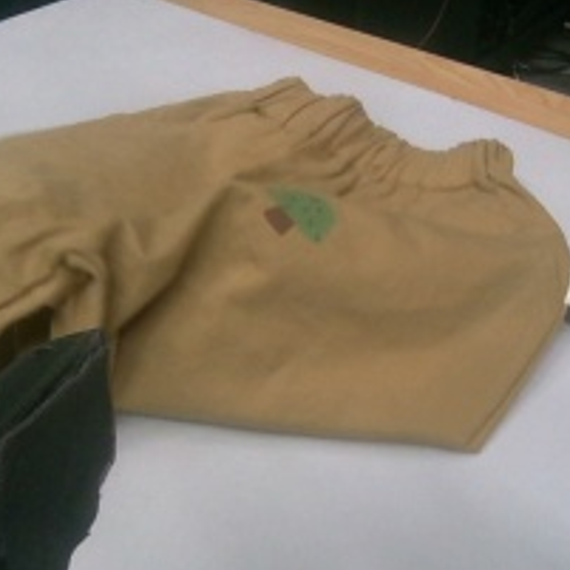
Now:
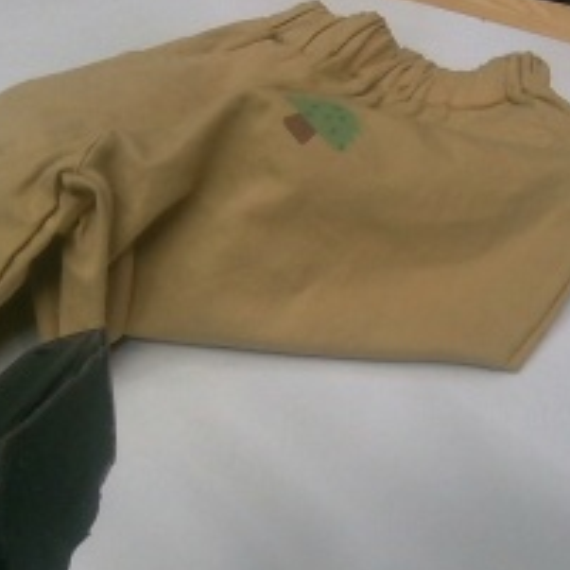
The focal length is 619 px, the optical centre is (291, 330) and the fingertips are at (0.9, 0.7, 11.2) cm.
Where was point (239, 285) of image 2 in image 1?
[218, 363]
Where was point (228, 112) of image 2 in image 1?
[212, 202]
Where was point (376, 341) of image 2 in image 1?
[347, 420]
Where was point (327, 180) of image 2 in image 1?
[303, 268]
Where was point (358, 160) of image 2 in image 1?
[333, 250]
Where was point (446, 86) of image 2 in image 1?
[418, 167]
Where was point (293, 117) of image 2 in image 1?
[273, 210]
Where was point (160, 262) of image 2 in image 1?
[144, 340]
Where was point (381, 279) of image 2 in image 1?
[352, 360]
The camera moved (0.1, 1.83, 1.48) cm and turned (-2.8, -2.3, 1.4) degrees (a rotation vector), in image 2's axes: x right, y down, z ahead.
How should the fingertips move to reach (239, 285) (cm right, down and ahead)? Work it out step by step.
In image 1: (218, 363)
Lens distortion: small
Corrected for the turn = (218, 363) rotated by (2.8, 2.3, -1.4) degrees = (244, 334)
Shift in y = 334 − 285 = 49 px
Pixels from centre = 334 − 330 = 4 px
Depth = (focal length × move down − pixels from centre × move ahead) / shift = (619 × 1.83 − 4 × 1.48) / 49 = (1132.77 − 5.92) / 49 = 1126.85 / 49 = 23.0 cm
Right of the camera = (x − centre x) × depth / focal length = (239 − 291) × 23.0 / 619 = -1.9 cm
Down from the camera = (y − centre y) × depth / focal length = (285 − 330) × 23.0 / 619 = -1.7 cm
Offset = (right, down, depth) − fingertips = (-1.9, -1.7, 23.0) − (0.9, 0.7, 11.2) = (-2.8, -2.4, 11.8) cm
Between the fingers? no
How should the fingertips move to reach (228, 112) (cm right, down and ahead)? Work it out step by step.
In image 1: (212, 202)
Lens distortion: small
Corrected for the turn = (212, 202) rotated by (2.8, 2.3, -1.4) degrees = (233, 172)
Shift in y = 172 − 112 = 60 px
Pixels from centre = 172 − 330 = -158 px
Depth = (focal length × move down − pixels from centre × move ahead) / shift = (619 × 1.83 − (-158) × 1.48) / 60 = (1132.77 − (-233.84)) / 60 = 1366.61 / 60 = 22.8 cm
Right of the camera = (x − centre x) × depth / focal length = (228 − 291) × 22.8 / 619 = -2.3 cm
Down from the camera = (y − centre y) × depth / focal length = (112 − 330) × 22.8 / 619 = -8.0 cm
Offset = (right, down, depth) − fingertips = (-2.3, -8.0, 22.8) − (0.9, 0.7, 11.2) = (-3.2, -8.7, 11.6) cm
Between the fingers? no
